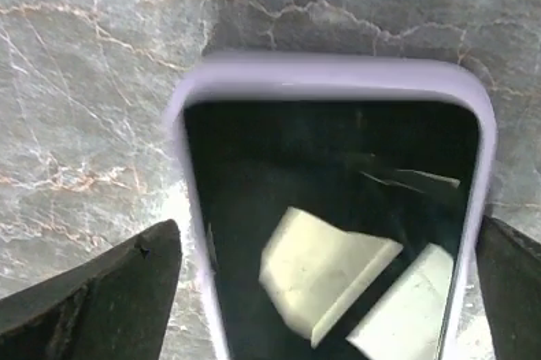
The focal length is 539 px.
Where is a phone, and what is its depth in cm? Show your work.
Position in the image: (333, 270)
Opposite edges: (206, 241), (472, 251)
Size in the image = √((472 − 206)² + (251 − 241)²) = 266 px
True size ≈ 6.9 cm
Depth = focal length × true size ÷ size in the image = 539 × 6.9 ÷ 266 = 14.0 cm
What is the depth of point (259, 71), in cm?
11.6
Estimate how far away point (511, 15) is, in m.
0.115
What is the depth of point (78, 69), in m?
0.138
